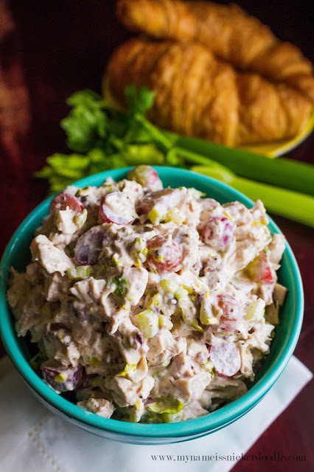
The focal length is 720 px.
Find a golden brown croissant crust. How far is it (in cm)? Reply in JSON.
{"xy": [207, 93], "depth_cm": 56.6}
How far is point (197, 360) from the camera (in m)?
0.344
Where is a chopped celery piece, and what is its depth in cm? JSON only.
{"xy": [166, 405], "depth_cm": 34.2}
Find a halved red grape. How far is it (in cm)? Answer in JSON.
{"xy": [63, 376], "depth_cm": 34.1}
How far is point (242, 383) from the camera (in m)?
0.356
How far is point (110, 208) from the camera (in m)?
0.360
